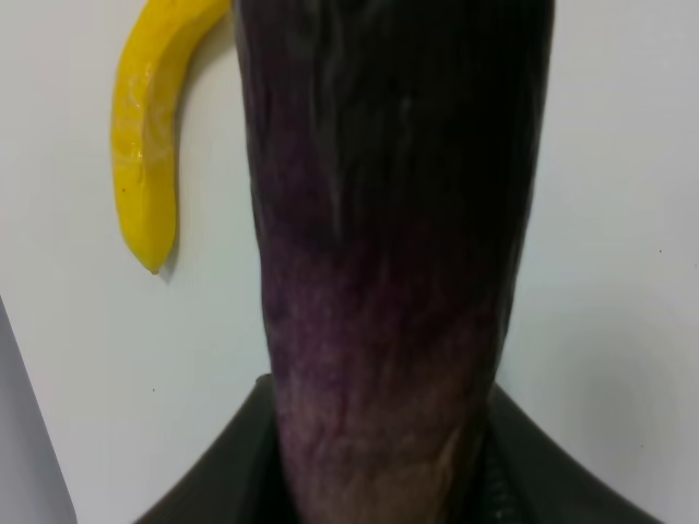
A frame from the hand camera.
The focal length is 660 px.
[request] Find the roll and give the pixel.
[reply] no roll in this image
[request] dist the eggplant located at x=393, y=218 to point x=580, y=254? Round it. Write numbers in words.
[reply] twenty-four centimetres
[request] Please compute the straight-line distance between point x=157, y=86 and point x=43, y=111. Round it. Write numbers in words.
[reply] fifteen centimetres
